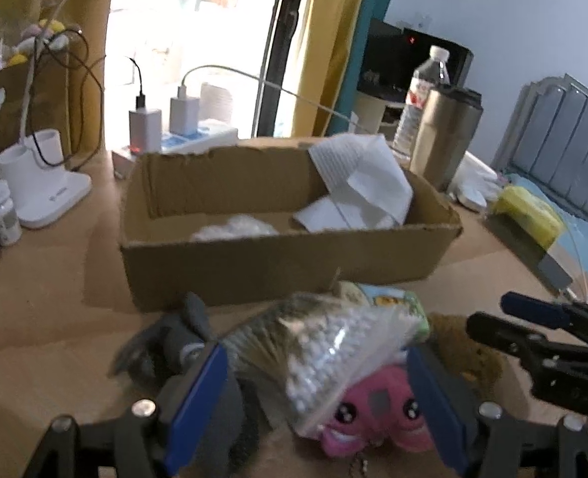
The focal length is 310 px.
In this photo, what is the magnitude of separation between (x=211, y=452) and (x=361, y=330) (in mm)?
93

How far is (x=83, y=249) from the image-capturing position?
0.233m

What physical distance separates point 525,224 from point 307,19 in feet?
2.909

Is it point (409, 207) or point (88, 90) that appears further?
point (88, 90)

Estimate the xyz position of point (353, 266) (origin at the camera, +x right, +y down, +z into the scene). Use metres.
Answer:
(0.044, 0.020, 0.223)

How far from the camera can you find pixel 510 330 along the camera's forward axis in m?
0.139

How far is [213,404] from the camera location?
93 millimetres

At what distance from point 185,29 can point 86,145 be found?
4.639ft

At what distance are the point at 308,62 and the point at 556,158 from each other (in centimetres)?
183.6

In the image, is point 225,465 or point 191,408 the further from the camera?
point 225,465

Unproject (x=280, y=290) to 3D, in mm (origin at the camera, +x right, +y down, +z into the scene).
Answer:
(-10, 37, 218)

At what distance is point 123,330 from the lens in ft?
0.595

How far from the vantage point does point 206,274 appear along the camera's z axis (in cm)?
18.4

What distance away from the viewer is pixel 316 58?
35.53 inches

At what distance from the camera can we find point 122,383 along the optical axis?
0.151m

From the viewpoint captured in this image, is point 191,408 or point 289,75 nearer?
point 191,408

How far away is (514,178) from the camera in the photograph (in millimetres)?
1522

